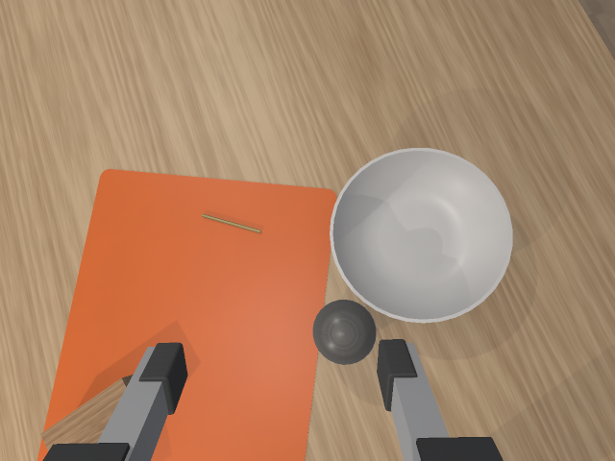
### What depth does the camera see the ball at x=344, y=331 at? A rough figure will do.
About 33 centimetres

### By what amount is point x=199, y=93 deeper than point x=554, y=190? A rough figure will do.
About 7 centimetres

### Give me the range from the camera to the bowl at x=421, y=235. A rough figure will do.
About 39 centimetres

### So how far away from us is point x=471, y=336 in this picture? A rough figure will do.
About 37 centimetres

